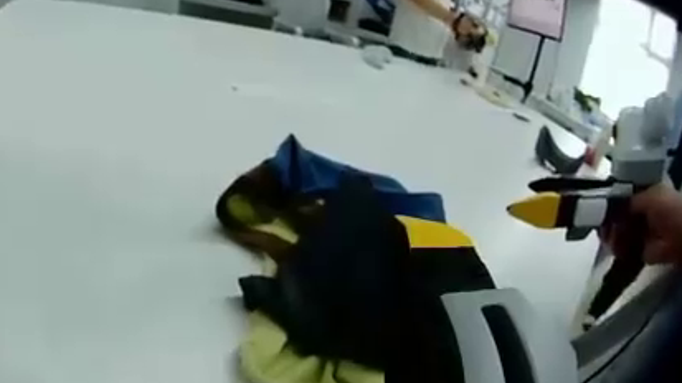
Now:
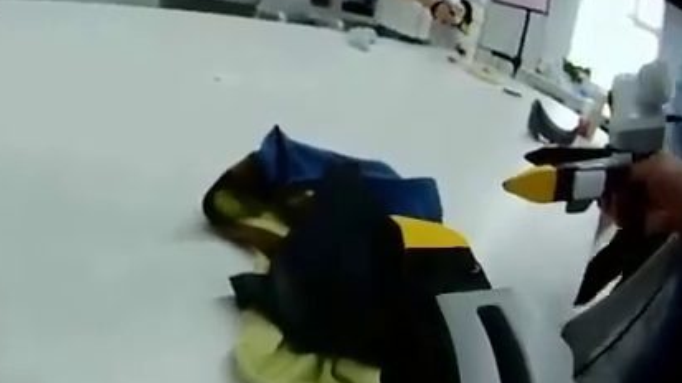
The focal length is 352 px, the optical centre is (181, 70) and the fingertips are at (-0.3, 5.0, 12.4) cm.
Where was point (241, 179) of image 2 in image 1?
[256, 184]
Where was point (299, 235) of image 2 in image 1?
[308, 241]
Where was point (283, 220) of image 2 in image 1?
[293, 228]
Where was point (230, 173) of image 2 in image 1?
[244, 178]
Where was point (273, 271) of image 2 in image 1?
[281, 275]
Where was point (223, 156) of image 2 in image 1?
[237, 163]
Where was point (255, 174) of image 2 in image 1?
[269, 180]
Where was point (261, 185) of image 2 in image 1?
[275, 192]
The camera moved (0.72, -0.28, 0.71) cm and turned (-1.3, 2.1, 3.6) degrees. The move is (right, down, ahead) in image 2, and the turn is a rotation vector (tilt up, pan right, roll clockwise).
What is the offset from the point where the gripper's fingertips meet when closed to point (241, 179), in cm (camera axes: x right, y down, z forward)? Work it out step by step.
In image 1: (256, 184)
Lens distortion: small
Corrected for the turn = (256, 184) rotated by (1.3, -2.1, -3.6) degrees = (249, 170)
Shift in y = 170 - 179 = -9 px, too small to triangulate
Depth ≈ 24.6 cm
Right of the camera ≈ 4.4 cm
Down from the camera ≈ 7.9 cm
Offset = (right, down, depth) - fingertips = (4.4, 7.9, 24.6) - (-0.3, 5.0, 12.4) = (4.7, 2.9, 12.2) cm
Would closing now pinch that exact spot? no
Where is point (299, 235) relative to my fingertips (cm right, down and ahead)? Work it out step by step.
In image 1: (308, 241)
Lens distortion: too large to triangulate
Depth ≈ 20.4 cm
Right of the camera ≈ 7.8 cm
Down from the camera ≈ 10.8 cm
Offset = (right, down, depth) - fingertips = (7.8, 10.8, 20.4) - (-0.3, 5.0, 12.4) = (8.1, 5.8, 8.0) cm
Would closing now pinch that exact spot? no
